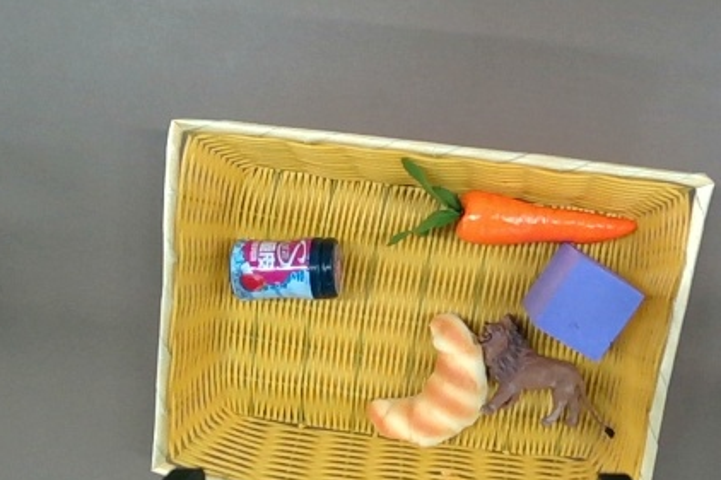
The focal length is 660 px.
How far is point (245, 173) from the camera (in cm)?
52.4
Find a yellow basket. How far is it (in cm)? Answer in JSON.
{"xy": [267, 385], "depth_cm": 56.0}
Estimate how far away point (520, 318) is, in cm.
54.7
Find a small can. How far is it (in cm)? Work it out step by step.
Location: (301, 269)
Endpoints: (231, 270), (340, 267)
Apparent size = sqrt((340 - 231)^2 + (270 - 267)^2) = 109 px
True size: about 8.2 cm
Depth = focal length * true size / apparent size = 660 * 8.2 / 109 = 49.7 cm
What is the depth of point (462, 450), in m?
0.562
